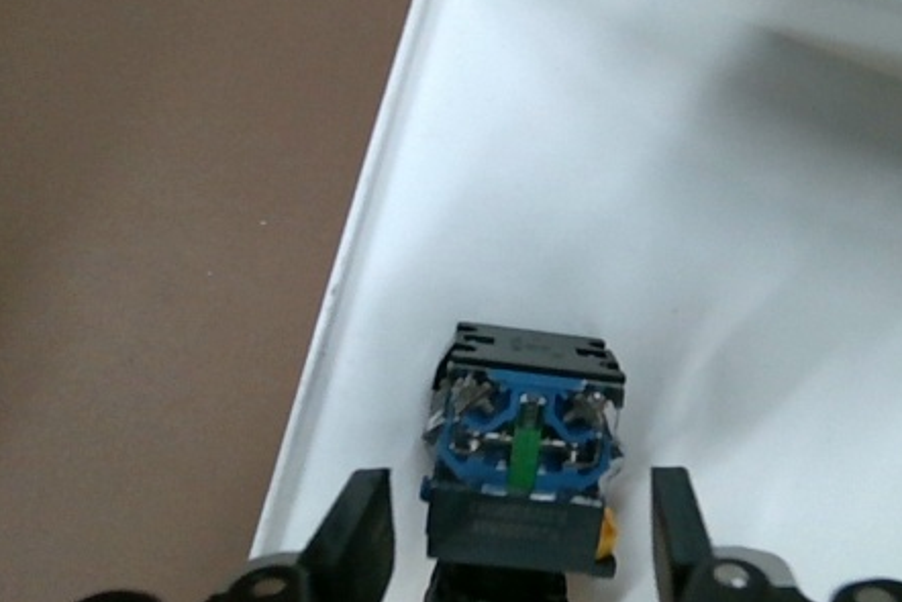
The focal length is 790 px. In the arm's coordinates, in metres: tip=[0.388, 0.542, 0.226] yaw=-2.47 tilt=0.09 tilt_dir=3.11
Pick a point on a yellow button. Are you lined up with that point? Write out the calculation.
Yellow button: pixel (521, 466)
Where the gripper would land: (519, 504)
Gap right in the picture: about 0.001 m
Gap up in the picture: about 0.016 m
Picture right, in the arm's axes = (cos(yaw), sin(yaw)) = (cos(-2.47), sin(-2.47)) = (-0.783, -0.622)
Picture up, in the arm's axes = (-sin(yaw), cos(yaw)) = (0.622, -0.783)
Move = gap right * picture right + gap up * picture up = 0.001 * (-0.783, -0.622) + 0.016 * (0.622, -0.783) = (0.009, -0.013) m
Goal = tip + move = (0.388, 0.542) + (0.009, -0.013) = (0.397, 0.529) m
Length of the move = sqrt(0.009^2 + (-0.013)^2) = 0.016 m
Lined up (within 0.02 m)? 0.016 < 0.02, so yes
